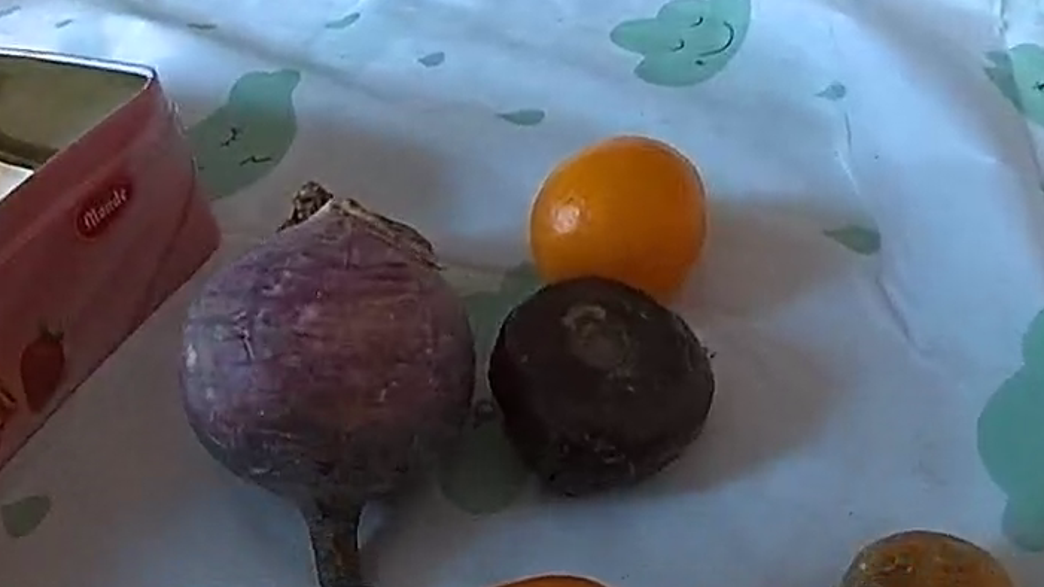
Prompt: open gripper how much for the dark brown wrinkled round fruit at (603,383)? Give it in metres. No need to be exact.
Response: 0.04 metres

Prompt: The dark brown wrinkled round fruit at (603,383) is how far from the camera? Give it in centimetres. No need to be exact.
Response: 15 centimetres

